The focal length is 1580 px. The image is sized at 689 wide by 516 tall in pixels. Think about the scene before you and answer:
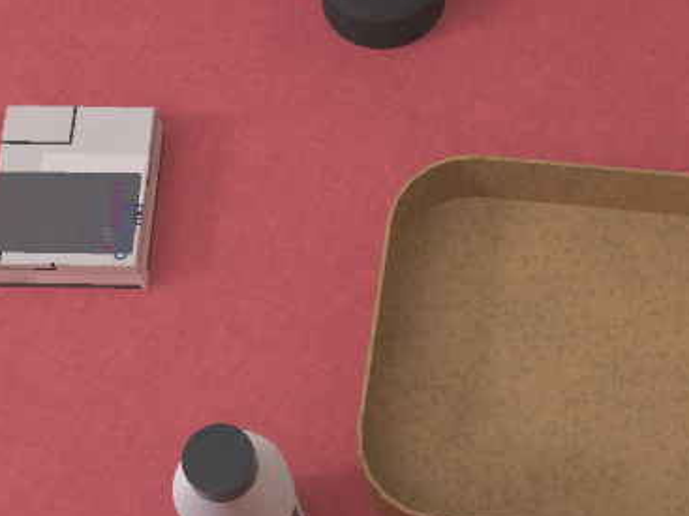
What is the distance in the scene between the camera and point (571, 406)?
30.33 inches

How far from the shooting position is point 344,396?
786 mm

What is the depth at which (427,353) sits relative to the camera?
0.79 meters

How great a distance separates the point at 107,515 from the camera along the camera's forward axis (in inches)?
30.31

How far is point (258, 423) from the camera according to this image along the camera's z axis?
78.4 centimetres

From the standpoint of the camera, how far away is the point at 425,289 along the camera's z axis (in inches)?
31.65

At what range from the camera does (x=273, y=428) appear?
0.78m

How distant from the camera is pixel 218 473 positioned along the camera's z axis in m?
0.65

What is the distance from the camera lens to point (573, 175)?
0.79 metres
